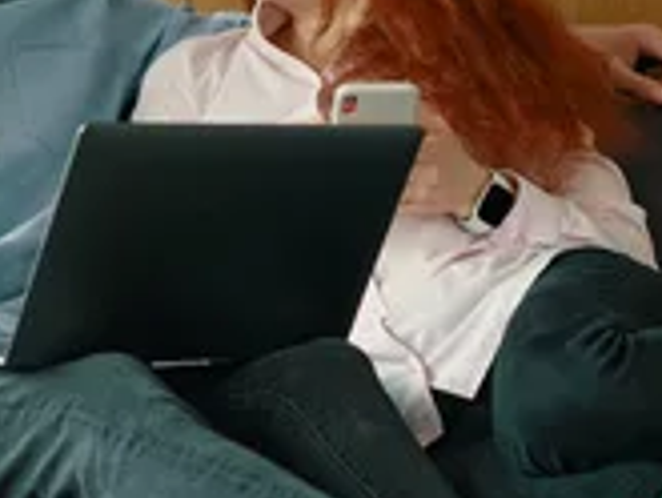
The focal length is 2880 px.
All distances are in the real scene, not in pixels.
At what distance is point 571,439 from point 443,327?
30 cm

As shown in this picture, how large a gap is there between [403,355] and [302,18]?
0.47 metres

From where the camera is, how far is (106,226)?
253cm

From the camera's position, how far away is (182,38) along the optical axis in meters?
3.33

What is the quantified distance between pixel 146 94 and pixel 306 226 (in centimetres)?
64

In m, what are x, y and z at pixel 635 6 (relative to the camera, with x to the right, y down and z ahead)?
(0.40, -0.32, 3.75)

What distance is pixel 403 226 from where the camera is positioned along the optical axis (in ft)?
10.2

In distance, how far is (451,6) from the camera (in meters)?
3.22

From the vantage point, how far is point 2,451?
2.65 metres

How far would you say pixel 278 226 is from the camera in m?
2.62

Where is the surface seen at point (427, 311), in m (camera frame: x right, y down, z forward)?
(0.10, 0.07, 3.04)

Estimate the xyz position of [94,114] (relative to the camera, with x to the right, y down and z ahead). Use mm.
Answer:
(-266, -151, 3219)

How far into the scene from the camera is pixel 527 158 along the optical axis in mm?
3138

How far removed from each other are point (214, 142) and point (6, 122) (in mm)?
686

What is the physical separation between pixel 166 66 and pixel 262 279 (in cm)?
60

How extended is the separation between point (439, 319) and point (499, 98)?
282 mm

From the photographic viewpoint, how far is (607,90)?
326 cm

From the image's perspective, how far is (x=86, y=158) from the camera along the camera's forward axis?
245 centimetres
